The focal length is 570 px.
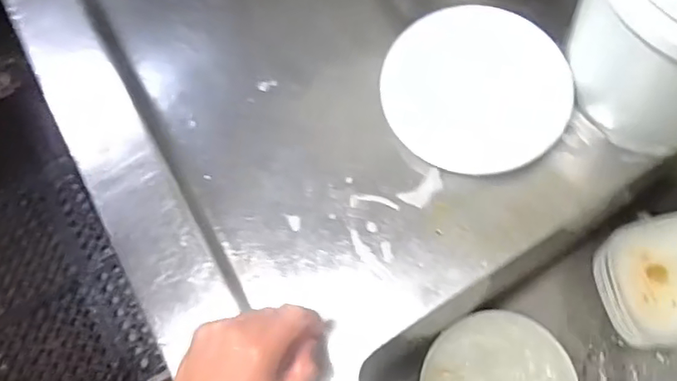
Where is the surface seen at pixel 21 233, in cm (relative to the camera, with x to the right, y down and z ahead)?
(-74.6, 10.2, 151.2)

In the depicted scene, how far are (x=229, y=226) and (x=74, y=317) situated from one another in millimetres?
1035

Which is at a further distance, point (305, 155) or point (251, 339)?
point (305, 155)

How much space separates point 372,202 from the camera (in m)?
0.554

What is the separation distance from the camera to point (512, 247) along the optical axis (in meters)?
0.521

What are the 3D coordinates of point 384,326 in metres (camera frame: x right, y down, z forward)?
(0.044, 0.123, 0.517)

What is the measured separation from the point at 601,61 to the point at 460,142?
0.164m

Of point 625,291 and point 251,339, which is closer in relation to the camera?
point 251,339

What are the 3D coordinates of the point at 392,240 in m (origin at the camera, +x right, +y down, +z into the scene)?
(0.052, 0.047, 0.536)

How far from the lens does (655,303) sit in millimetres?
706

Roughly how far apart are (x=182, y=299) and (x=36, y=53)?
319mm

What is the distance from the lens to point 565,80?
0.546 meters

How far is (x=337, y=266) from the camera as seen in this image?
0.537 meters

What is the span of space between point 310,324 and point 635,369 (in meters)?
0.526

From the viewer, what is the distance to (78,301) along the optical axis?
145.0 cm

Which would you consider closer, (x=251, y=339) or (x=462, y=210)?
(x=251, y=339)

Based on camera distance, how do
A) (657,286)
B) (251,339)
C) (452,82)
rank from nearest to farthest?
(251,339), (452,82), (657,286)

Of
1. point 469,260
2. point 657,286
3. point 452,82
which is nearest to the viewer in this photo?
point 469,260

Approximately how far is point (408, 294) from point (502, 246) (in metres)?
0.100

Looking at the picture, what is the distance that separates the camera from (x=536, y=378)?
680mm

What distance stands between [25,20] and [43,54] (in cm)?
4.6

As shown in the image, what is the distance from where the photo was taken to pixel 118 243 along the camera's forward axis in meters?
0.552

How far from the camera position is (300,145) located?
0.592 metres
